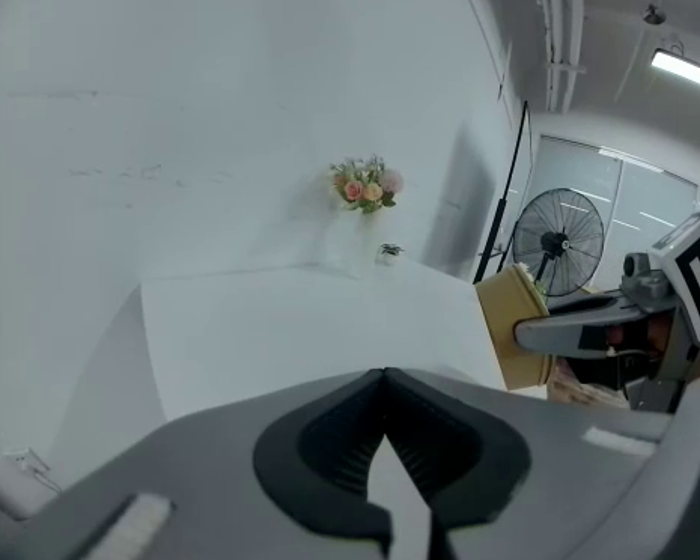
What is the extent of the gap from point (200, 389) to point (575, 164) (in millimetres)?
3587

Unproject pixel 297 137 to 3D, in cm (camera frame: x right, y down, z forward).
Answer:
(-12.3, -30.8, 44.1)

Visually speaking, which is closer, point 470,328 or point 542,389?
point 542,389

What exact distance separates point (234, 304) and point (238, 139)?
0.988ft

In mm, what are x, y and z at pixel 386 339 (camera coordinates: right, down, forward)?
(59, 101, 376)

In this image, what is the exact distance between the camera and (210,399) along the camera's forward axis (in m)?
0.207

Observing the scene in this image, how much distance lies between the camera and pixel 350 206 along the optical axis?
1.674 feet

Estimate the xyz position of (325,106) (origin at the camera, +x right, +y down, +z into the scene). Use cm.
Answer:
(-6.8, -40.2, 44.4)

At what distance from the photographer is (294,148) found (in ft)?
1.471

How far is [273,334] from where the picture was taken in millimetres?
329

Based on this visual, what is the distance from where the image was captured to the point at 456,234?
4.793ft

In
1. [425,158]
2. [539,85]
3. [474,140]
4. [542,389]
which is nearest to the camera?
[542,389]

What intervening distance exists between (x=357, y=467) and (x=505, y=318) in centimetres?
18.0

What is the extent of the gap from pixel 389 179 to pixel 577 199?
1.638m

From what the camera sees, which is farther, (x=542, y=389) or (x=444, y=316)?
(x=444, y=316)

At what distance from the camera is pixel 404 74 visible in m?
0.543

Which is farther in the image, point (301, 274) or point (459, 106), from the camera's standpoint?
point (459, 106)

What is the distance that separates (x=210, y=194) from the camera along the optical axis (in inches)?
14.88

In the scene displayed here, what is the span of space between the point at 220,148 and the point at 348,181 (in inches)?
10.35

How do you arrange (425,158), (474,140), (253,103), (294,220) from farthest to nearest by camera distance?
(474,140) → (425,158) → (294,220) → (253,103)

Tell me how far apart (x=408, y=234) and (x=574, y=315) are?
87.0cm

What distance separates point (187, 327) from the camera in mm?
292

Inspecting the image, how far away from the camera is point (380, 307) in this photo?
48.2cm
